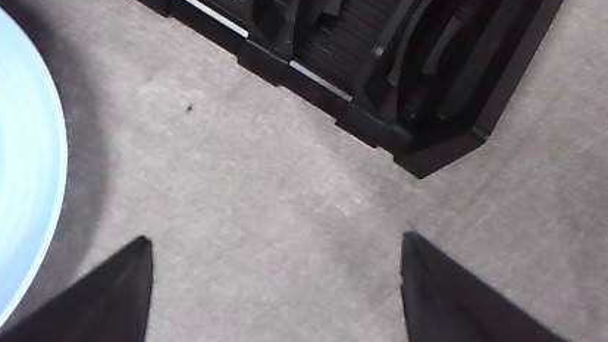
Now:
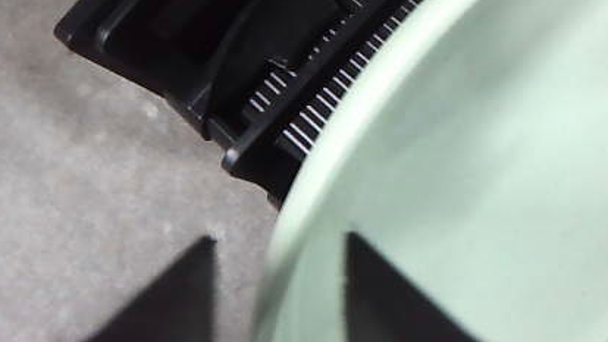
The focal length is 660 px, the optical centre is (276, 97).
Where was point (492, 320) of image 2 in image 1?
out of view
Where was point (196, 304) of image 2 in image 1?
on the gripper
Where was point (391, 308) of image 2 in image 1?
on the gripper
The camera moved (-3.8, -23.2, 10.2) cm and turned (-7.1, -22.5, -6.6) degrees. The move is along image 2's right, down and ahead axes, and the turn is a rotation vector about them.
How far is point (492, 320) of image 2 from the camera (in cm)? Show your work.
Same point in image 1: out of view, so can't triangulate
Depth by eye ≈ 17.4 cm
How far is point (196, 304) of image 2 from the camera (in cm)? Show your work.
Same point in image 1: it moves with the camera, so can't triangulate
Depth by eye ≈ 10.0 cm
